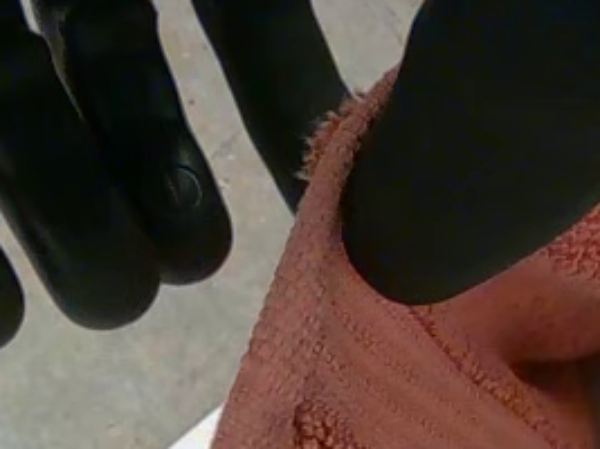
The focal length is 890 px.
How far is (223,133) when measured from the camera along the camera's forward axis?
631mm

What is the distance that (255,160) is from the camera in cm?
63.7

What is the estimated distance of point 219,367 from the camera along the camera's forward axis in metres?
0.641

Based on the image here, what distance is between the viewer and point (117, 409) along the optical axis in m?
0.623

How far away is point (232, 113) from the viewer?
632 mm

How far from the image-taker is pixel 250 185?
63.8 centimetres

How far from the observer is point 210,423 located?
2.051 ft

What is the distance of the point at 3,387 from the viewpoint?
0.601 metres

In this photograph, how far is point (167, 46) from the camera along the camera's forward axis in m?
0.616
